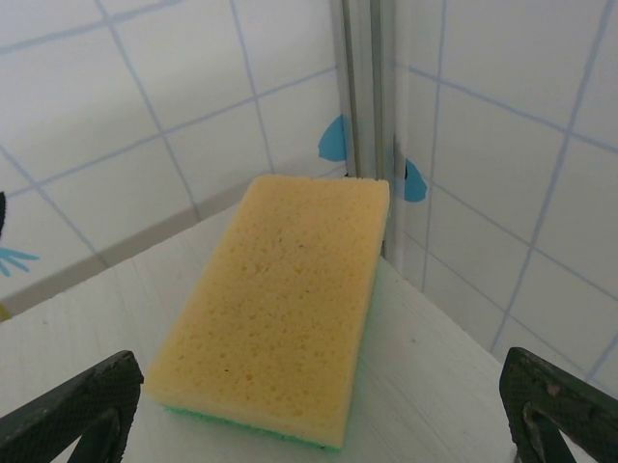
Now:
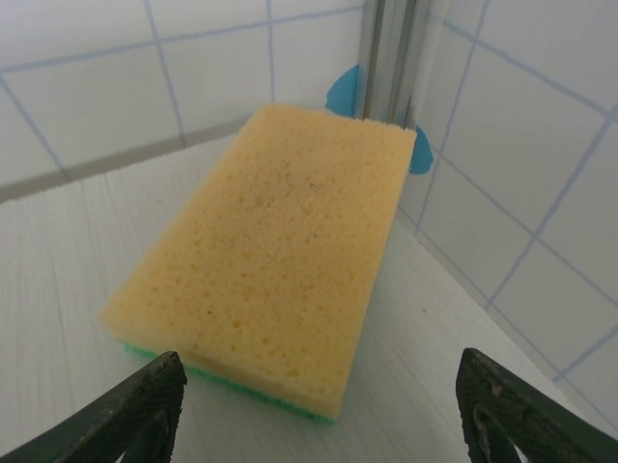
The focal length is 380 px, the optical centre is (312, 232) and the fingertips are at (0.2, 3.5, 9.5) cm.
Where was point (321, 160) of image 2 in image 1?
[307, 222]
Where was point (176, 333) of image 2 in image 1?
[201, 391]
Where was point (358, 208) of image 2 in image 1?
[342, 261]
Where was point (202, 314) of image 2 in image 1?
[220, 373]
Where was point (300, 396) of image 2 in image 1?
[307, 431]
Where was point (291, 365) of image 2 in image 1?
[295, 406]
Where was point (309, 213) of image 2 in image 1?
[301, 272]
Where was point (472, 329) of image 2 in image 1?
[458, 352]
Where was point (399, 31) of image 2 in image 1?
[370, 82]
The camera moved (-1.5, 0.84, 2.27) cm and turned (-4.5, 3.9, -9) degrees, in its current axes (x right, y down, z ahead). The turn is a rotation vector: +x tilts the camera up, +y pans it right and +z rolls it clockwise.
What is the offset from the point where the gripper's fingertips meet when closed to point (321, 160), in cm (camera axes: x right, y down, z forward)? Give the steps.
In image 1: (307, 222)
Lens distortion: small
Corrected for the turn = (307, 222) rotated by (4.5, -3.9, 9) degrees = (285, 189)
Parallax in x = 285 - 321 = -36 px
Pixels from centre = 285 - 312 = -27 px
Depth = (focal length * move right - pixels from centre * move ahead) / parallax = (380 * (-1.5) - (-27) * 2.27) / (-36) = (-570 - (-61.29)) / (-36) = -508.71 / (-36) = 14.1 cm
Right of the camera = (x - centre x) * depth / focal length = (321 - 312) * 14.1 / 380 = 0.3 cm
Down from the camera = (y - centre y) * depth / focal length = (160 - 232) * 14.1 / 380 = -2.7 cm
Offset = (right, down, depth) - fingertips = (0.3, -2.7, 14.1) - (0.2, 3.5, 9.5) = (0.1, -6.2, 4.6) cm
Between the fingers? no
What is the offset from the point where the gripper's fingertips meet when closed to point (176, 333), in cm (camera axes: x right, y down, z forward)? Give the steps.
In image 1: (201, 391)
Lens distortion: small
Corrected for the turn = (201, 391) rotated by (4.5, -3.9, 9) degrees = (155, 339)
Parallax in x = 155 - 176 = -21 px
Pixels from centre = 155 - 312 = -157 px
Depth = (focal length * move right - pixels from centre * move ahead) / parallax = (380 * (-1.5) - (-157) * 2.27) / (-21) = (-570 - (-356.39)) / (-21) = -213.61 / (-21) = 10.2 cm
Right of the camera = (x - centre x) * depth / focal length = (176 - 312) * 10.2 / 380 = -3.7 cm
Down from the camera = (y - centre y) * depth / focal length = (333 - 232) * 10.2 / 380 = 2.7 cm
Offset = (right, down, depth) - fingertips = (-3.7, 2.7, 10.2) - (0.2, 3.5, 9.5) = (-3.9, -0.8, 0.7) cm
Between the fingers? maybe
